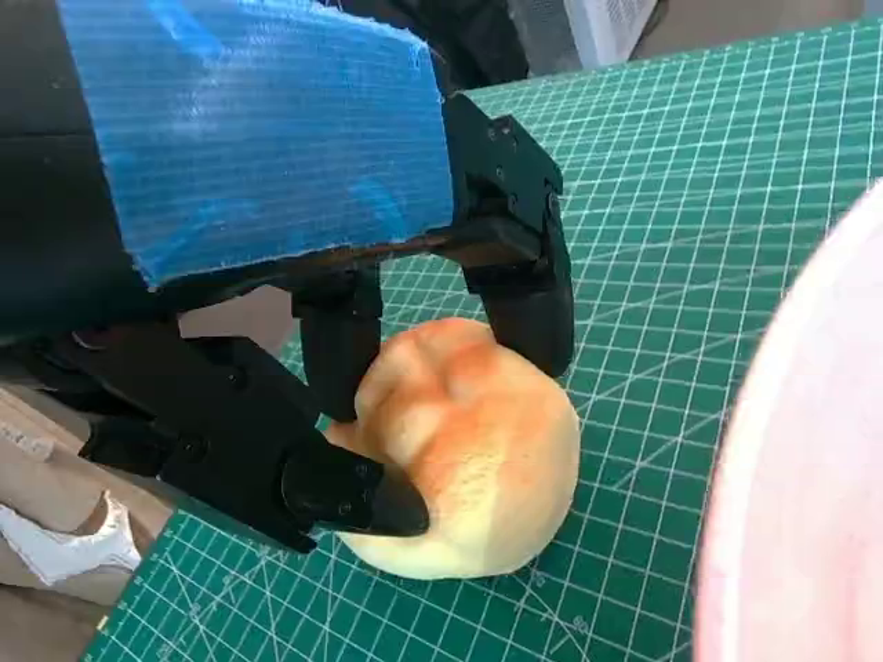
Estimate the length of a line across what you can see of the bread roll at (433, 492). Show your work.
Real size ≈ 6.2 cm
Edges: (383, 570), (522, 357)
Apparent size = sqrt((522 - 383)^2 + (570 - 357)^2) = 254 px
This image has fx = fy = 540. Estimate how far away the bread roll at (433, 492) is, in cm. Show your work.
Depth = focal length * real size / apparent size = 540 * 6.2 / 254 = 13.2 cm
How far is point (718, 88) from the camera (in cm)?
24.4
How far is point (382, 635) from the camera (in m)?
0.16
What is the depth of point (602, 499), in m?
0.16
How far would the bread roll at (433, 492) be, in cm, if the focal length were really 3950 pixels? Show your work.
Depth = focal length * real size / apparent size = 3950 * 6.2 / 254 = 96.4 cm
